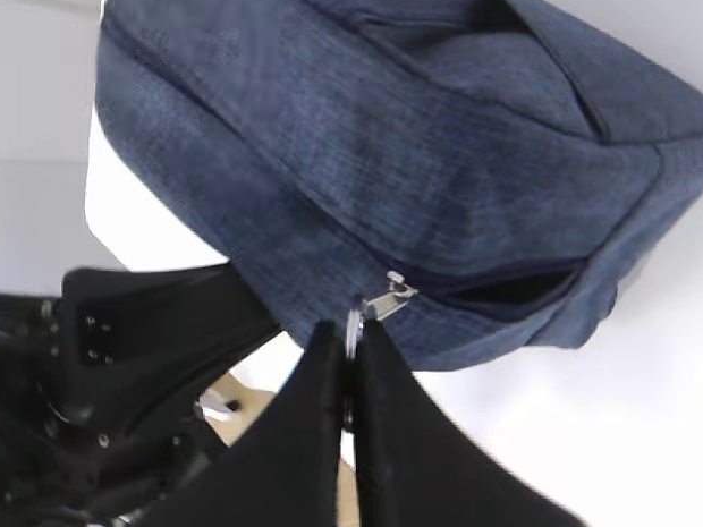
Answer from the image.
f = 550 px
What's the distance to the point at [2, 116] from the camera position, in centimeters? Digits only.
133.1
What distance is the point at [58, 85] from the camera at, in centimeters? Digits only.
136.5
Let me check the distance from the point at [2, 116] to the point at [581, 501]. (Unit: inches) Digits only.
58.3
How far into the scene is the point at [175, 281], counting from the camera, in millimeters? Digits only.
216
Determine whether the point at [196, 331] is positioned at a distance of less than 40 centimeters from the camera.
Yes
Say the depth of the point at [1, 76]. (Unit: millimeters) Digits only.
1287
